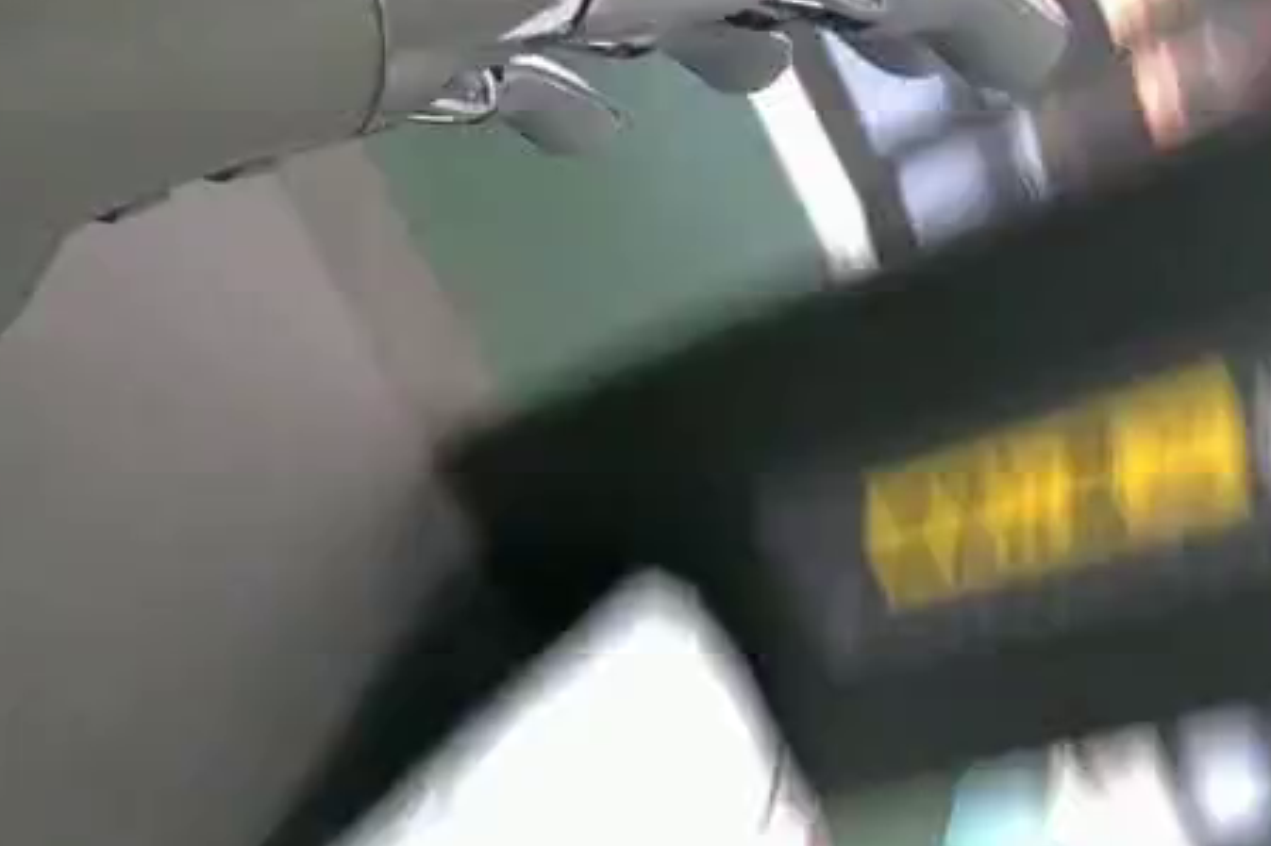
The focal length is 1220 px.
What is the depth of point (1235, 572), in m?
0.242
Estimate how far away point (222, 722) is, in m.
0.248
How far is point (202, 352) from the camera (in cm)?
27.3
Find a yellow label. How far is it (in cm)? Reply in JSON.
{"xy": [1111, 479], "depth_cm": 24.6}
